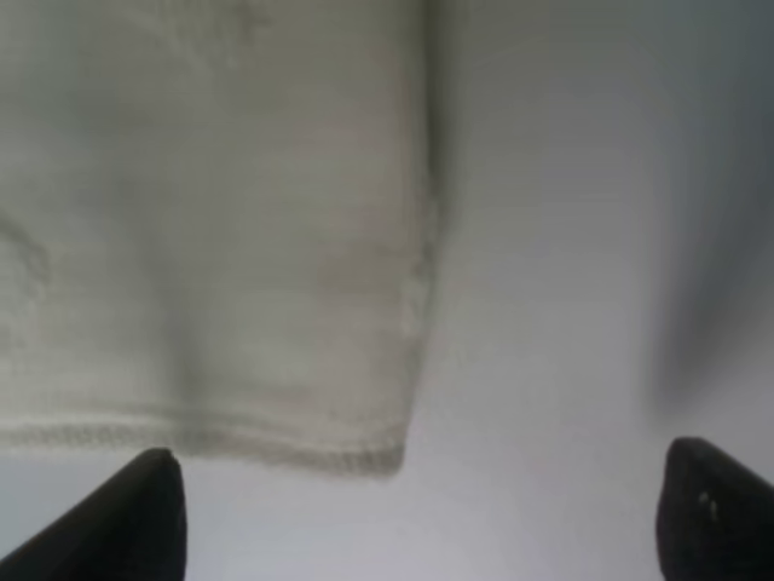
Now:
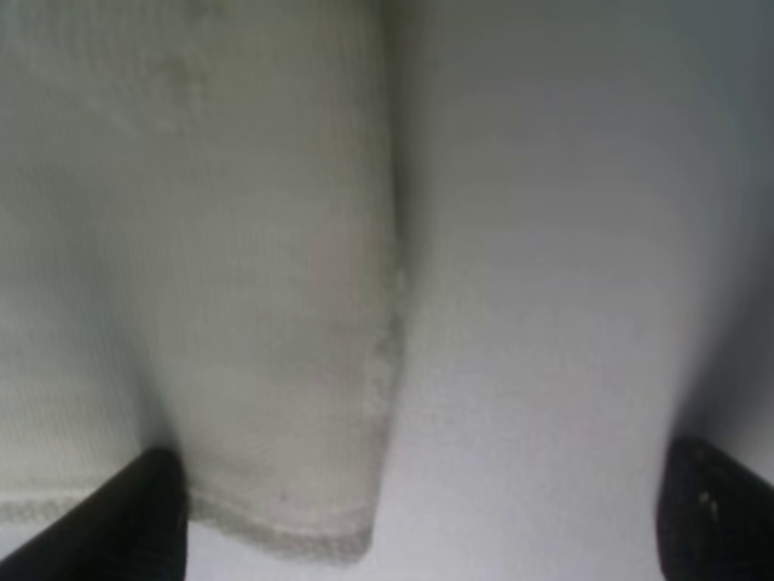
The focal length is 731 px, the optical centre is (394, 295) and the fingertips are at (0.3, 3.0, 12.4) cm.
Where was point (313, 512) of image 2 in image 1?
[358, 429]
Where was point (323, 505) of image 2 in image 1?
[367, 420]
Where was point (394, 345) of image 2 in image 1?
[428, 269]
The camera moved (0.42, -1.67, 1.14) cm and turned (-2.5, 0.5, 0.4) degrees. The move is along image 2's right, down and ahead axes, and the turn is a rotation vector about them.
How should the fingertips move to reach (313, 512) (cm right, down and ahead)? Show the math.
Same point in image 1: (358, 429)
Lens distortion: small
With the camera's turn undone = (358, 429) rotated by (2.5, -0.5, -0.4) degrees = (353, 397)
Parallax in y = 397 - 512 = -115 px
Pixels from centre = 397 - 295 = 102 px
Depth = (focal length * move down - pixels from centre * move ahead) / parallax = (731 * (-1.67) - 102 * 1.14) / (-115) = (-1220.77 - 116.28) / (-115) = -1337.05 / (-115) = 11.6 cm
Right of the camera = (x - centre x) * depth / focal length = (313 - 394) * 11.6 / 731 = -1.3 cm
Down from the camera = (y - centre y) * depth / focal length = (512 - 295) * 11.6 / 731 = 3.4 cm
Offset = (right, down, depth) - fingertips = (-1.3, 3.4, 11.6) - (0.3, 3.0, 12.4) = (-1.6, 0.4, -0.8) cm
Between the fingers? yes
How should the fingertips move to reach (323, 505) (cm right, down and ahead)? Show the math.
Same point in image 1: (367, 420)
Lens distortion: small
With the camera's turn undone = (367, 420) rotated by (2.5, -0.5, -0.4) degrees = (362, 388)
Parallax in y = 388 - 505 = -117 px
Pixels from centre = 388 - 295 = 93 px
Depth = (focal length * move down - pixels from centre * move ahead) / parallax = (731 * (-1.67) - 93 * 1.14) / (-117) = (-1220.77 - 106.02) / (-117) = -1326.79 / (-117) = 11.3 cm
Right of the camera = (x - centre x) * depth / focal length = (323 - 394) * 11.3 / 731 = -1.1 cm
Down from the camera = (y - centre y) * depth / focal length = (505 - 295) * 11.3 / 731 = 3.2 cm
Offset = (right, down, depth) - fingertips = (-1.1, 3.2, 11.3) - (0.3, 3.0, 12.4) = (-1.4, 0.2, -1.1) cm
Between the fingers? yes
